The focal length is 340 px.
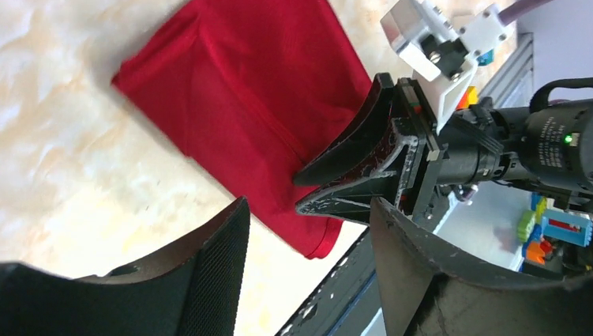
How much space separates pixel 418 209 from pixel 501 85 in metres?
0.46

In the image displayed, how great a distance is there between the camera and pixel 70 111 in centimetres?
19.4

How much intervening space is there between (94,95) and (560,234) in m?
1.02

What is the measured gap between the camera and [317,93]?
0.31 metres

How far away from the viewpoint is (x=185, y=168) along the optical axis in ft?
0.80

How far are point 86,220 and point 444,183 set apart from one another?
0.24m

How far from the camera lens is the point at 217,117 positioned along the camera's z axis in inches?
9.81

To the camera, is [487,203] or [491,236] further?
[491,236]

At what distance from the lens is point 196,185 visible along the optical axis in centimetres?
25.2

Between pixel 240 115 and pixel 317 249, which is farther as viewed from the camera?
pixel 317 249

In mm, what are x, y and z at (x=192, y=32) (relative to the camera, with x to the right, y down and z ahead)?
(-68, -89, 224)

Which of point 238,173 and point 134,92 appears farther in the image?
point 238,173

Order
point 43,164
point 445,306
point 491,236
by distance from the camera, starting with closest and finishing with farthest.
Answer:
point 445,306 → point 43,164 → point 491,236

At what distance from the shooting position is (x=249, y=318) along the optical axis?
313 millimetres

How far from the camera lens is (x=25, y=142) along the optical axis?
185 millimetres

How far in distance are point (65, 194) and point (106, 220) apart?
29 mm

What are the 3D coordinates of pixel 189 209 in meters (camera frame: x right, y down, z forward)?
(-0.078, 0.030, 0.253)

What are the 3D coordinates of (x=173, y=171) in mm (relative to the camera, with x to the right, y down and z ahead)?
(-85, 2, 240)

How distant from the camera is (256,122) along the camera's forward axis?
0.27 m

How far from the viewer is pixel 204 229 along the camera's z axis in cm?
10.7

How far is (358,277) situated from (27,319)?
0.40m

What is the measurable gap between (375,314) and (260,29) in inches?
14.72

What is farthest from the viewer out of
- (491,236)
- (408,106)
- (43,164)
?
(491,236)
